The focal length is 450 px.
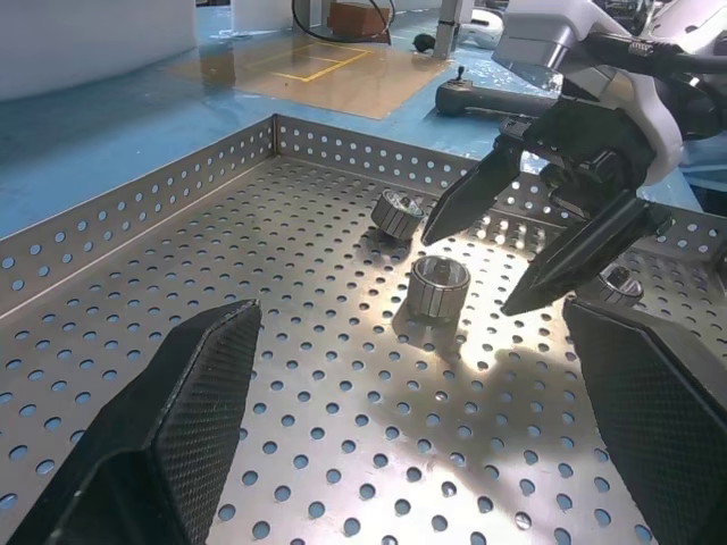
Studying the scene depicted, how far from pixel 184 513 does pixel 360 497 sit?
13.4 cm

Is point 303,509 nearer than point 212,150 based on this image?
Yes

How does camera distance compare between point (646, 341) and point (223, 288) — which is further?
point (223, 288)

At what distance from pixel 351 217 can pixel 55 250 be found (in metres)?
0.210

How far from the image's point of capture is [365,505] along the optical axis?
0.180 meters

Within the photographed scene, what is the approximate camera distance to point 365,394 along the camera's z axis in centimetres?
22.9

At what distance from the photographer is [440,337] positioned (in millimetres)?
264

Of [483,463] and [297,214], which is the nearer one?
[483,463]

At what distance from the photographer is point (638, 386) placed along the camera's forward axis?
76mm

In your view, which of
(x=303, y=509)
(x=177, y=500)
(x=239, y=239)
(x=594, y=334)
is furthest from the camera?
(x=239, y=239)

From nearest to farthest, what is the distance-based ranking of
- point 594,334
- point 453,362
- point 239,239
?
point 594,334 < point 453,362 < point 239,239

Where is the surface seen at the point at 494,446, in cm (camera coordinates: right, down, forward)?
(6.0, 8.0, 20.7)

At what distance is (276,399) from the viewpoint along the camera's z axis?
0.224m

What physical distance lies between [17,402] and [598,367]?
0.811ft

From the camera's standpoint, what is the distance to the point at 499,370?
0.245 m

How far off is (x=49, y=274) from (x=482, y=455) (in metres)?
0.269

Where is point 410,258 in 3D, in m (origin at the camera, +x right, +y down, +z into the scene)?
(0.034, -0.013, 0.331)

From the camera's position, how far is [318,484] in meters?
0.187

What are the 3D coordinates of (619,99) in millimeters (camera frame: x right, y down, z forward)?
(120, -84, 208)

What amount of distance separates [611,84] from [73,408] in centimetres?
29.5

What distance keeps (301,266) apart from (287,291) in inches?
1.15

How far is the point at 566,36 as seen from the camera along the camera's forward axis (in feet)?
0.608

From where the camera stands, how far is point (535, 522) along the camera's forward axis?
0.179m
